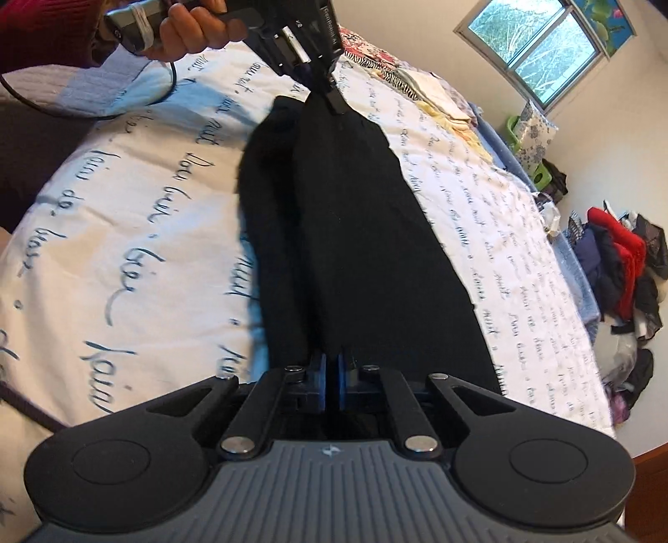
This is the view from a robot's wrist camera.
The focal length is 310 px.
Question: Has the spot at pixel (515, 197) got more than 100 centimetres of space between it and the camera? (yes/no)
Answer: no

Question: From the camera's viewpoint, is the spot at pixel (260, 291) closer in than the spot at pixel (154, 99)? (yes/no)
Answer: yes

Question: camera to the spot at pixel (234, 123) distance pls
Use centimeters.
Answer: roughly 26.4 centimetres

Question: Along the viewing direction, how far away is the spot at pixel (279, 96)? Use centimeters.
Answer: roughly 33.3 centimetres

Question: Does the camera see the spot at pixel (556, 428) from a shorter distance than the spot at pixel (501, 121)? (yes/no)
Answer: yes

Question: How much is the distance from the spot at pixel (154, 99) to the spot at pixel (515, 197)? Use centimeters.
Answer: roughly 81.5 centimetres

